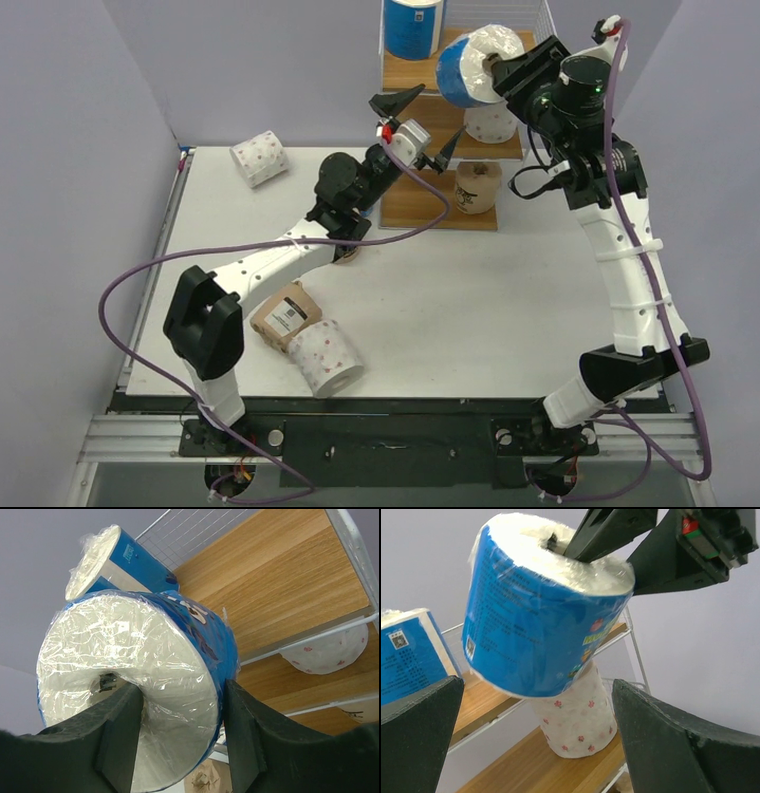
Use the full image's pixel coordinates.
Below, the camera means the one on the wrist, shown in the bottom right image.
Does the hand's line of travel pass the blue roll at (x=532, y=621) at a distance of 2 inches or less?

Yes

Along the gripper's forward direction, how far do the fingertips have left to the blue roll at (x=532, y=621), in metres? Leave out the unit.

0.028

